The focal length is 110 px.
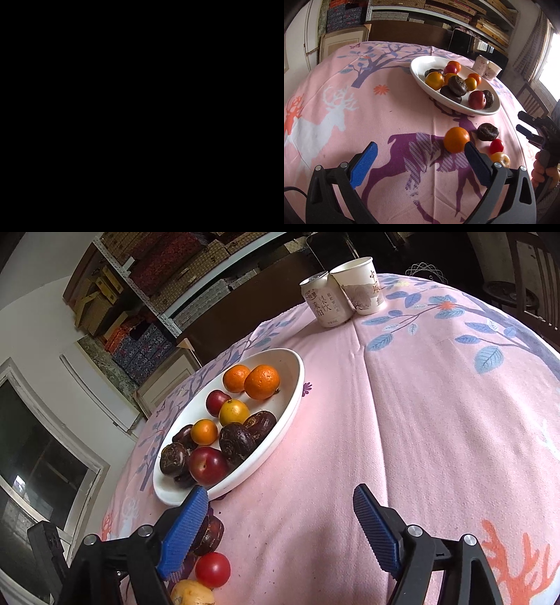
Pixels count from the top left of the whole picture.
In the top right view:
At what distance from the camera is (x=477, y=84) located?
0.904 ft

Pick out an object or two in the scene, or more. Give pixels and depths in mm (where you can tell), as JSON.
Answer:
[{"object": "large orange fruit", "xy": [456, 142], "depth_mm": 128}, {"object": "pale yellow striped fruit", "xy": [500, 159], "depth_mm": 115}, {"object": "pink deer-print tablecloth", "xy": [380, 112], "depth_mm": 163}, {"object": "dark water chestnut", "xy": [488, 132]}, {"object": "small red fruit", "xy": [496, 146], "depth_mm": 144}, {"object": "white plate", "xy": [422, 65], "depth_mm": 276}]

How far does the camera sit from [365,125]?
14.1 centimetres

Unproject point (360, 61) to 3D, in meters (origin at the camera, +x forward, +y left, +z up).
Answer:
(0.265, 0.189, 0.162)

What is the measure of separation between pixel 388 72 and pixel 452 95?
16.7 cm

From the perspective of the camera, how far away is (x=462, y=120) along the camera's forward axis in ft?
0.63

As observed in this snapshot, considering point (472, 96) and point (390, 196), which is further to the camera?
point (472, 96)

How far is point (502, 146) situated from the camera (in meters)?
0.14

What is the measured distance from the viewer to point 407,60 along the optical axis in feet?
1.05

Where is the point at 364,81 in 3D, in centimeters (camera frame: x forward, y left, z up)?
(20.6, 12.5, 7.2)

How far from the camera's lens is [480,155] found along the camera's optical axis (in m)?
0.08

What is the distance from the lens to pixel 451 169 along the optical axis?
0.13 m

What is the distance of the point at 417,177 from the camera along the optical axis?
0.367 feet

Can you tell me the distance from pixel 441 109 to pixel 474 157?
0.13 m

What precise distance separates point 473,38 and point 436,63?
100.7 cm

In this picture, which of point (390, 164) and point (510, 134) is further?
point (510, 134)

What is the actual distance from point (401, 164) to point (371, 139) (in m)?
0.05
